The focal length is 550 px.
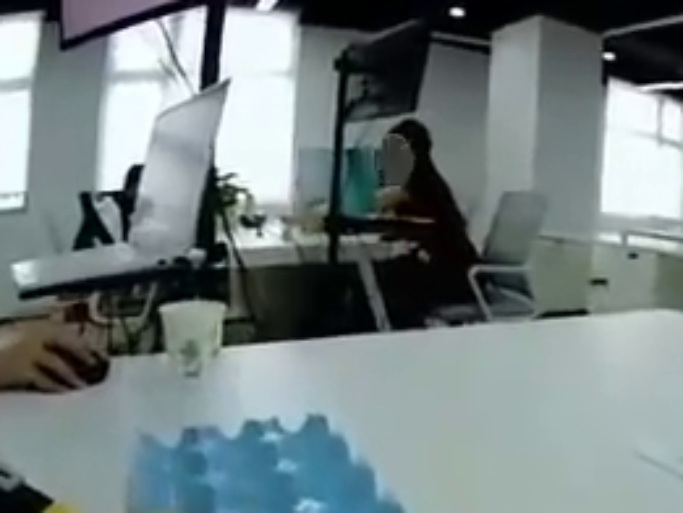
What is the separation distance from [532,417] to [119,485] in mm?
368

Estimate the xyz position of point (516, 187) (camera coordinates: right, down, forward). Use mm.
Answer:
(1397, -586, 4316)

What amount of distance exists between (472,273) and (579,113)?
280.4 cm

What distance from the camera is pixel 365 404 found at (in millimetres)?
519

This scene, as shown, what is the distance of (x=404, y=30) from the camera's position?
72.89 inches

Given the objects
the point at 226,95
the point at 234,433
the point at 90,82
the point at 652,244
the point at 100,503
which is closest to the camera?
the point at 100,503

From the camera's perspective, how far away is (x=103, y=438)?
0.43 metres

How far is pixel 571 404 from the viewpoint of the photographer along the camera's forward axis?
0.51 m

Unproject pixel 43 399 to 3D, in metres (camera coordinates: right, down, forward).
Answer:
(-0.327, 0.134, 0.516)

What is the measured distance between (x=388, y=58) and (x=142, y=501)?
1850mm

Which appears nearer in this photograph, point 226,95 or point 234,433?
point 234,433

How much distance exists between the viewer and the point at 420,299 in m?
2.39

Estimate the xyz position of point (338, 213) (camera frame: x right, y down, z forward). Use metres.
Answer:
(-0.012, -0.153, 1.967)

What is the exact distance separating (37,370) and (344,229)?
1505 millimetres

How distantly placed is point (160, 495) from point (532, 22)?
470.1 cm

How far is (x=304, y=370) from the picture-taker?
0.63 metres

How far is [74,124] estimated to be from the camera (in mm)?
4307

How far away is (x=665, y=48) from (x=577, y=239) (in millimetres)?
2460

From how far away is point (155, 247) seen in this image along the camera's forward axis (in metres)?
0.82

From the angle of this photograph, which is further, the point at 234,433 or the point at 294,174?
the point at 294,174

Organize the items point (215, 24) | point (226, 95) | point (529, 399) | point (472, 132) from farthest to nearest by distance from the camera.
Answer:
point (472, 132) → point (215, 24) → point (226, 95) → point (529, 399)

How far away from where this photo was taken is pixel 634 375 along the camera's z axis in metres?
0.60

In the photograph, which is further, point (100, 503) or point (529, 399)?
point (529, 399)
